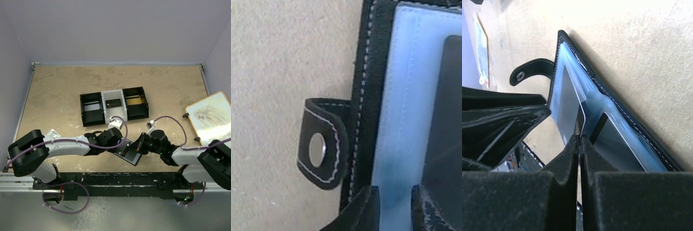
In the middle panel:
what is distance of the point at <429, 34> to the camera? 14.8 cm
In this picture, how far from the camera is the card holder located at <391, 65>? 15.0 cm
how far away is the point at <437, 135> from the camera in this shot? 15.2 cm
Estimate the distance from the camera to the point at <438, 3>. 15.0 cm
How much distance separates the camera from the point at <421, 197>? 12.5 cm
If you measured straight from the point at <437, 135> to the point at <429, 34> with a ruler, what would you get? 3.7 cm
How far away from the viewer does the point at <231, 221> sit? 16.6 cm
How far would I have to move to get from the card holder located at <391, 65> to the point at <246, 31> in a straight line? 5.1 cm
